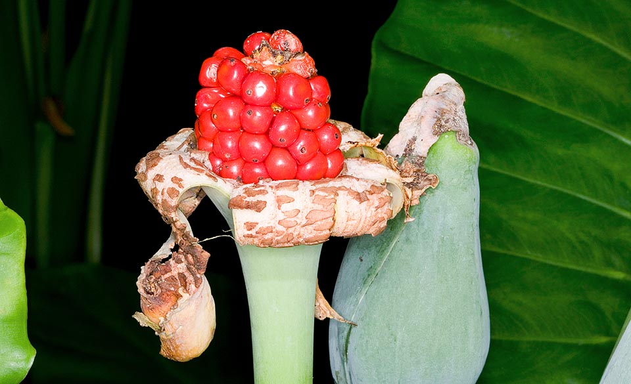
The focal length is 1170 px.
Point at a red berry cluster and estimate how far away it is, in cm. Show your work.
Pixel: (266, 112)
Edge pixels: (223, 48), (312, 179)
Span in pixels = sqrt((312 - 223)**2 + (179 - 48)**2) = 158 px
Physical span ~ 4.6 cm
Distance from the camera = focal length * physical span / span in pixels = 1170 * 4.6 / 158 = 34.1 cm
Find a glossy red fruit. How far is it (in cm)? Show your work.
Pixel: (313, 114)
Edge pixels: (296, 118), (330, 109)
Span in pixels = sqrt((330 - 296)**2 + (118 - 109)**2) = 35 px
Physical span ~ 1.0 cm
Distance from the camera = focal length * physical span / span in pixels = 1170 * 1.0 / 35 = 33.4 cm
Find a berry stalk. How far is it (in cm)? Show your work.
Pixel: (279, 304)
Edge pixels: (219, 190), (296, 383)
Span in pixels = sqrt((296 - 219)**2 + (383 - 190)**2) = 208 px
Physical span ~ 6.5 cm
Distance from the camera = focal length * physical span / span in pixels = 1170 * 6.5 / 208 = 36.6 cm
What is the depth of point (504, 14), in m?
0.437
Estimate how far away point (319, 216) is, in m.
0.333
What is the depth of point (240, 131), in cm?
34.3
